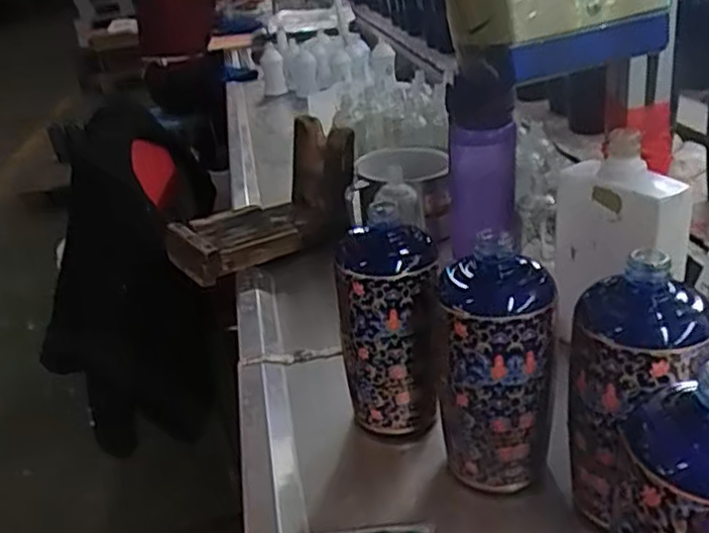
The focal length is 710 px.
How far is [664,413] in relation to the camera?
34.0 centimetres

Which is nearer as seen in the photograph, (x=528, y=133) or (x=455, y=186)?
(x=455, y=186)

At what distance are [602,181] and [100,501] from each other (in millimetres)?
1401

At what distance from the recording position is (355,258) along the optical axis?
533mm

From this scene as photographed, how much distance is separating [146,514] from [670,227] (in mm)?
1318

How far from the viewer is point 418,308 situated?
526mm

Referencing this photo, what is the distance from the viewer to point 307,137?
3.094 feet

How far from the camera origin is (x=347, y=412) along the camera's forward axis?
69.9 centimetres

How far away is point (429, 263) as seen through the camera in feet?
1.741

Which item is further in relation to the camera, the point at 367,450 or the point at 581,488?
the point at 367,450

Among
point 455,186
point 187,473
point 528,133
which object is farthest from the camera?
point 187,473

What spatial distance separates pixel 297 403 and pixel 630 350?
0.372 meters

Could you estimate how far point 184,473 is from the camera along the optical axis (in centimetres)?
152.3

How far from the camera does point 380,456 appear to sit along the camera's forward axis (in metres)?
0.594

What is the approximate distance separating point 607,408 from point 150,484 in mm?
1332

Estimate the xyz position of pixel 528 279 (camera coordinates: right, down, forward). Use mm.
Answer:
(114, 8, 467)

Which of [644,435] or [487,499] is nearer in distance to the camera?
[644,435]

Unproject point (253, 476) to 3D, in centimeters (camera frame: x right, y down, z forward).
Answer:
(-10.0, 20.9, 70.8)

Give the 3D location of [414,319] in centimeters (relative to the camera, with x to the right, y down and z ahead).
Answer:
(4.4, 3.9, 52.9)

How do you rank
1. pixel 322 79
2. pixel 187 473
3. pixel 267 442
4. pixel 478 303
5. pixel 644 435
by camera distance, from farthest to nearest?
pixel 322 79 → pixel 187 473 → pixel 267 442 → pixel 478 303 → pixel 644 435

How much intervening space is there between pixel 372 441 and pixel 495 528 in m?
0.132

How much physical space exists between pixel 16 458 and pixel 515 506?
1552 millimetres

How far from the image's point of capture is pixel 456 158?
794 mm
